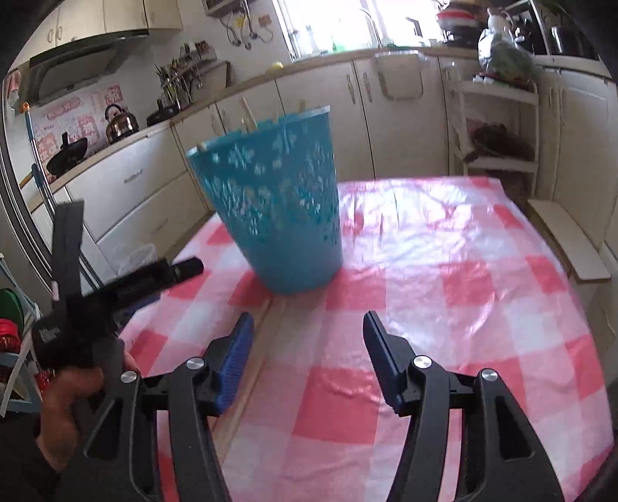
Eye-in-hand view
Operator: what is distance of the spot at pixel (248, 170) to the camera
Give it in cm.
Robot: Its depth is about 14.8 cm.
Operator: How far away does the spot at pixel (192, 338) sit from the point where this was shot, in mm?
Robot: Estimated at 221 mm.
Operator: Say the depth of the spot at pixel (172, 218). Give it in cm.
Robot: The spot at pixel (172, 218) sits about 125.1 cm away.
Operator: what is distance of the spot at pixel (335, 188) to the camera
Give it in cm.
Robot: The spot at pixel (335, 188) sits about 21.0 cm away.
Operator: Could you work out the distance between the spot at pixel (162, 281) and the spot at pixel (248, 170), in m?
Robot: That's roughly 0.100 m.
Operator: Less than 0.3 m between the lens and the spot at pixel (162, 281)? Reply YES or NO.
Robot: YES.
